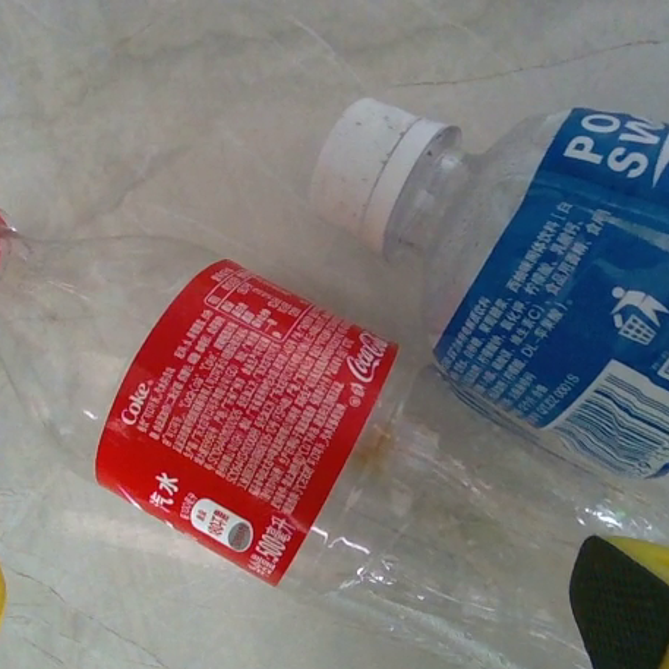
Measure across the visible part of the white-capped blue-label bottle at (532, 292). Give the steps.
Actual span ≈ 6.1 cm
Edges: (528, 434), (539, 118)
Apparent span = sqrt((539 - 528)^2 + (434 - 118)^2) = 316 px
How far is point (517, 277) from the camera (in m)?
0.098
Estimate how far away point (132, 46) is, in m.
0.165
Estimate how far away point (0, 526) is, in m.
0.199
